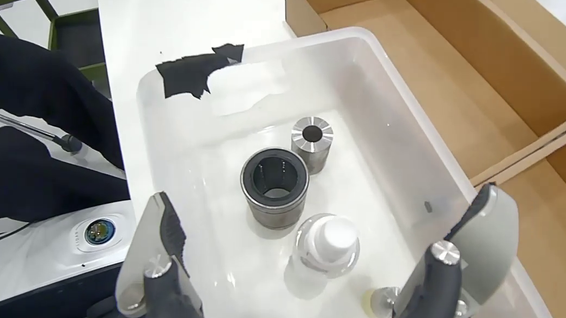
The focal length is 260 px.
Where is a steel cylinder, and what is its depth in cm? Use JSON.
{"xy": [312, 144], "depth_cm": 23.4}
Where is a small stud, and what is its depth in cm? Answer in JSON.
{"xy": [383, 301], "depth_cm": 19.1}
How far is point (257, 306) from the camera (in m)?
0.223
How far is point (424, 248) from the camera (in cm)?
23.2
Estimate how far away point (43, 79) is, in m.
0.473
